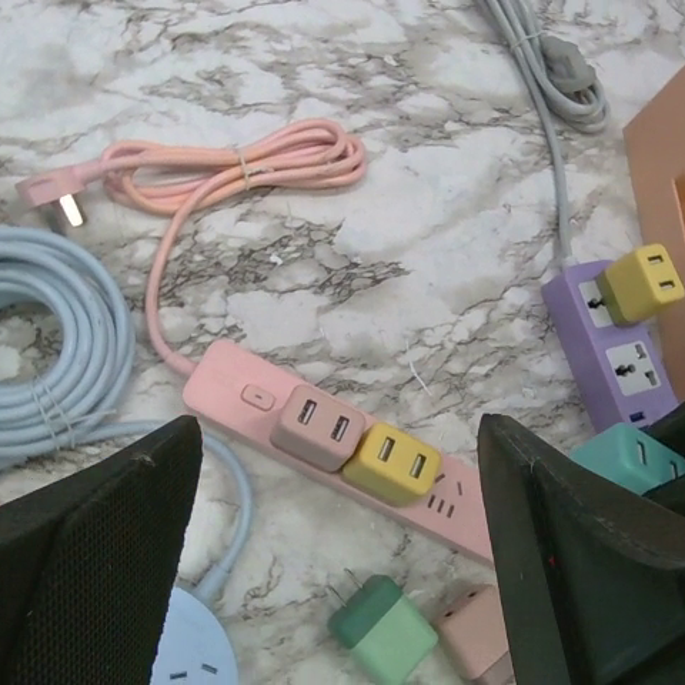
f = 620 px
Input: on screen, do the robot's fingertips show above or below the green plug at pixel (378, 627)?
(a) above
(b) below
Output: a
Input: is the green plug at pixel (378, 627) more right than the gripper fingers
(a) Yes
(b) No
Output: a
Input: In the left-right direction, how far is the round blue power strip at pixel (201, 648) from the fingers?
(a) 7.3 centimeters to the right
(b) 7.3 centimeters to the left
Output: b
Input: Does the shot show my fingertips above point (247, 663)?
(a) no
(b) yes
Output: b
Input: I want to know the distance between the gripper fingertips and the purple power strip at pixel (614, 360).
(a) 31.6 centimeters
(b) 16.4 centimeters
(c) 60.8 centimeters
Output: a
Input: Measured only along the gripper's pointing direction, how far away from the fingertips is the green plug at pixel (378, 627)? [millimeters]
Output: 14 millimeters.
